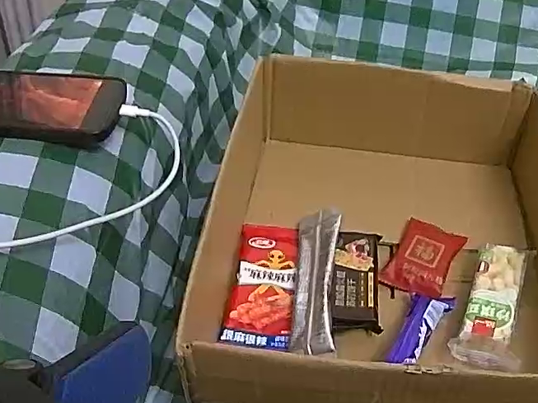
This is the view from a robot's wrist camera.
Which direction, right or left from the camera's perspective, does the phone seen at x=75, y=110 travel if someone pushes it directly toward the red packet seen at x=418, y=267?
Right

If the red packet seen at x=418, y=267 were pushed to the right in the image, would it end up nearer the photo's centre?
No

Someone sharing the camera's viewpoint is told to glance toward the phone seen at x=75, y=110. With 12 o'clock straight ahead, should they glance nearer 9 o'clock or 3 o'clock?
9 o'clock

